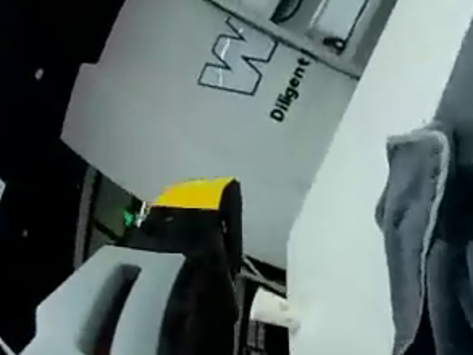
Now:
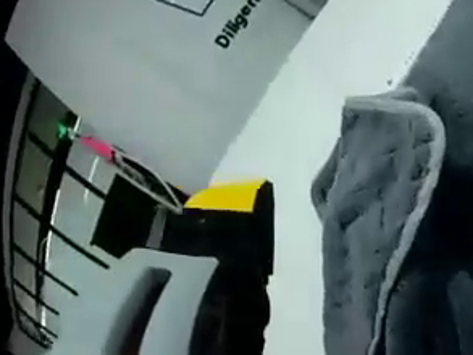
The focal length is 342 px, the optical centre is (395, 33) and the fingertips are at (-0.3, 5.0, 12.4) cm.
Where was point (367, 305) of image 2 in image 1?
[415, 276]
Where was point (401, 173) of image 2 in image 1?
[426, 176]
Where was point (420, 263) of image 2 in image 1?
[443, 234]
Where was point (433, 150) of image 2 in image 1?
[442, 156]
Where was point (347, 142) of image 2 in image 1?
[393, 169]
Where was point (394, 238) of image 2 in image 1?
[426, 220]
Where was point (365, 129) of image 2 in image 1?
[403, 156]
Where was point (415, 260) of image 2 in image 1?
[440, 232]
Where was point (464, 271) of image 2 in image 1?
out of view
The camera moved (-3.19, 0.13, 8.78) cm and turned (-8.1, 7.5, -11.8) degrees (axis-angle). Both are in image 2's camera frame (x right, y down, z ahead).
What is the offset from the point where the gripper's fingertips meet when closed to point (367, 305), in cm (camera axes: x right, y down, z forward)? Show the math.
Match in image 1: (415, 276)
Lens distortion: too large to triangulate
Estimated depth: about 13.3 cm
Right of the camera: about -1.4 cm
Down from the camera: about 13.9 cm
Offset = (right, down, depth) - fingertips = (-1.4, 13.9, 13.3) - (-0.3, 5.0, 12.4) = (-1.1, 8.9, 0.9) cm
Would the fingertips close on that exact spot? no
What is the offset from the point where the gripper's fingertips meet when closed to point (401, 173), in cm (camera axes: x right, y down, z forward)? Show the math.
Match in image 1: (426, 176)
Lens distortion: too large to triangulate
Estimated depth: about 16.7 cm
Right of the camera: about 0.3 cm
Down from the camera: about 7.3 cm
Offset = (right, down, depth) - fingertips = (0.3, 7.3, 16.7) - (-0.3, 5.0, 12.4) = (0.6, 2.3, 4.3) cm
Would the fingertips close on that exact spot? no
